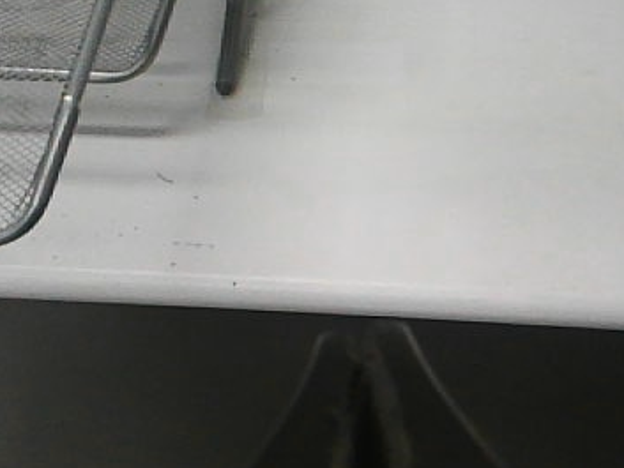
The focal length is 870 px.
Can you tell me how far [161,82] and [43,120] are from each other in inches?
2.55

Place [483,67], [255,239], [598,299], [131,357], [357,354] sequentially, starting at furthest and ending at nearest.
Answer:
[131,357], [483,67], [255,239], [598,299], [357,354]

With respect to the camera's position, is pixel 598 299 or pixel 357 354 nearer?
pixel 357 354

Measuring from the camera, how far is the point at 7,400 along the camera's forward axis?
3.824 ft

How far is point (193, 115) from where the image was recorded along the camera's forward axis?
45.9 cm

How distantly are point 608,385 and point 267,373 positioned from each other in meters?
0.410

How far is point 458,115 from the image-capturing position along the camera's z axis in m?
0.441

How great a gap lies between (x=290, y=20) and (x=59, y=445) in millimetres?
808

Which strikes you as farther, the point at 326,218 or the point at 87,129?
the point at 87,129

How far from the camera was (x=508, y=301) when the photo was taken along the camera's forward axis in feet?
1.290

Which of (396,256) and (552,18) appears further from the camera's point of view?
(552,18)

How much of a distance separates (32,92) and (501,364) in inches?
21.89

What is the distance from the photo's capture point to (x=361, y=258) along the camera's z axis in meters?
0.410

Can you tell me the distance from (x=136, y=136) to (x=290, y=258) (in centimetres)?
11.1

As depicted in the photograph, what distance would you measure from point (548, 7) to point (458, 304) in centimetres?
18.5

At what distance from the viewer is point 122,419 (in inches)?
44.59

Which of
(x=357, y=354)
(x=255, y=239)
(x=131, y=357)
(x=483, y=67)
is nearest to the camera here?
(x=357, y=354)

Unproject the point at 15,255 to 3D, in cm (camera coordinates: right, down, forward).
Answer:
(-14.3, 1.0, 43.1)

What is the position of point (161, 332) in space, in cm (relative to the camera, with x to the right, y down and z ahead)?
(-17.4, 11.4, 103.7)

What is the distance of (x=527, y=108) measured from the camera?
0.439 m

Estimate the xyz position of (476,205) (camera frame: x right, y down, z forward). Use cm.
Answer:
(7.9, -1.4, 41.6)

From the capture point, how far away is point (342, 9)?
484 millimetres

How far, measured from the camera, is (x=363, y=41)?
471 mm
